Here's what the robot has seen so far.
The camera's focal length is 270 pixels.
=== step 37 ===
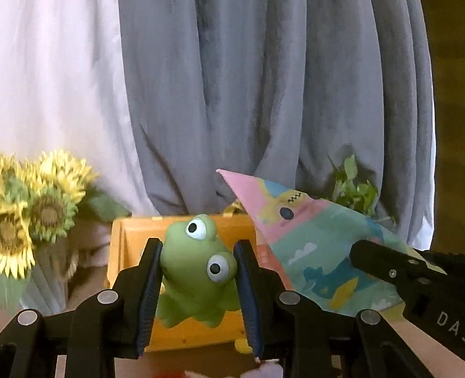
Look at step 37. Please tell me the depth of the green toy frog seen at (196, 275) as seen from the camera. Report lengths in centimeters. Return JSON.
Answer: {"answer_cm": 9.4}
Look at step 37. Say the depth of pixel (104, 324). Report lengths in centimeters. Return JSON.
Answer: {"answer_cm": 6.3}
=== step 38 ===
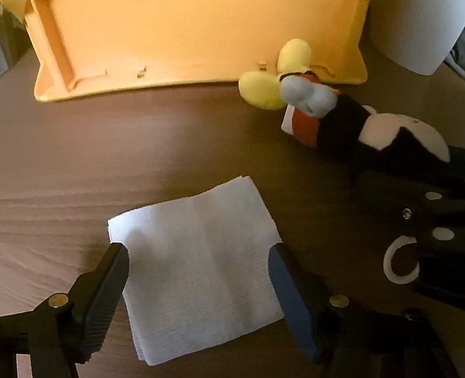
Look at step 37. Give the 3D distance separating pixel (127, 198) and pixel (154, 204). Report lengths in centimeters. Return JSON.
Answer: {"answer_cm": 9.8}
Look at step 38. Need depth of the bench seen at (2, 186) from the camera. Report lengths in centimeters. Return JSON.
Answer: {"answer_cm": 14.2}
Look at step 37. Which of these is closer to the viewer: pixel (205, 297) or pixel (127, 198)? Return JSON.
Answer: {"answer": "pixel (205, 297)"}
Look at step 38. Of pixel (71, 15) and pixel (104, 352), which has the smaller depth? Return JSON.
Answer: {"answer": "pixel (104, 352)"}
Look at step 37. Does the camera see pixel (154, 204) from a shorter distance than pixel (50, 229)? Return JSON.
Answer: {"answer": false}
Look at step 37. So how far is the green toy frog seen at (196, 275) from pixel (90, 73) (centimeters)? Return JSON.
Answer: {"answer_cm": 42.4}
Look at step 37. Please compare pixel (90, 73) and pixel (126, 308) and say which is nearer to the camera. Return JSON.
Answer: {"answer": "pixel (126, 308)"}
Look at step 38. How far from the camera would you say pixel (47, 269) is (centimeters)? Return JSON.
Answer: {"answer_cm": 11.8}
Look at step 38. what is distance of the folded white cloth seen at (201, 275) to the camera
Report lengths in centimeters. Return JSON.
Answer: {"answer_cm": 12.3}
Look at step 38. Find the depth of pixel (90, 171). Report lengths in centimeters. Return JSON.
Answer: {"answer_cm": 15.2}
